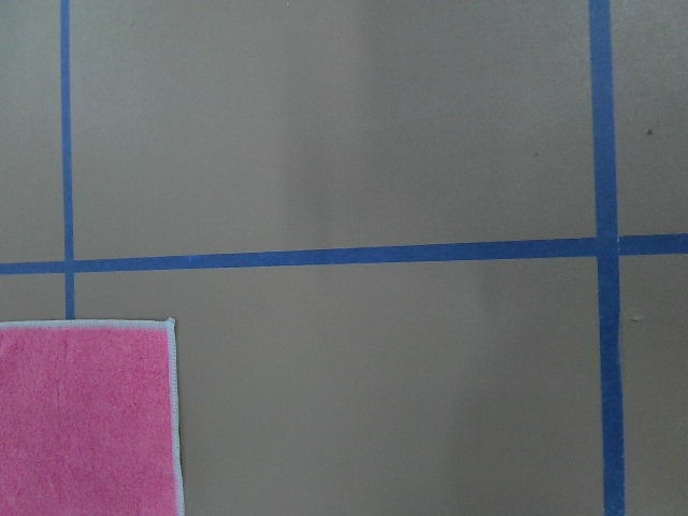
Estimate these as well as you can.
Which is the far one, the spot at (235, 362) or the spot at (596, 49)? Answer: Out of the spot at (235, 362) and the spot at (596, 49), the one further from the camera is the spot at (235, 362).
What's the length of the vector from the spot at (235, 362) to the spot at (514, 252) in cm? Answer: Between the spot at (235, 362) and the spot at (514, 252), the distance is 20.1 cm.
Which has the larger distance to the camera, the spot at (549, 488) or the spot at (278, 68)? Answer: Of the spot at (549, 488) and the spot at (278, 68), the more distant from the viewpoint is the spot at (278, 68).
